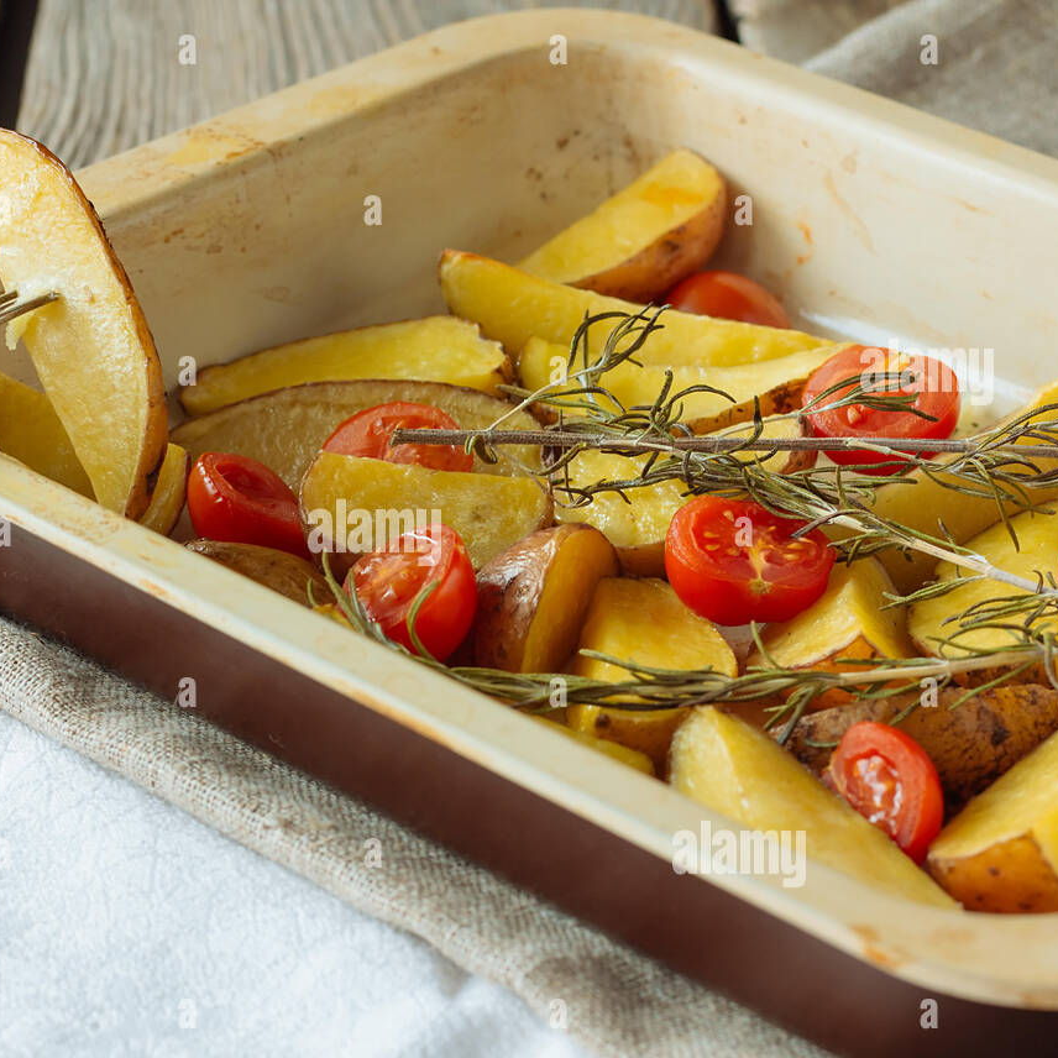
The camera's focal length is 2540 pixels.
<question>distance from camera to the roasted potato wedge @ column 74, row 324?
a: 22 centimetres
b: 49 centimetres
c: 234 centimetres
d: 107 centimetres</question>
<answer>b</answer>
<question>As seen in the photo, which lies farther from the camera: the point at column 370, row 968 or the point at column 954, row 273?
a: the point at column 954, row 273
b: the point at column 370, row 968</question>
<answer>a</answer>
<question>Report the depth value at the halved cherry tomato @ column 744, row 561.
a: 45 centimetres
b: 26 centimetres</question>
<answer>a</answer>
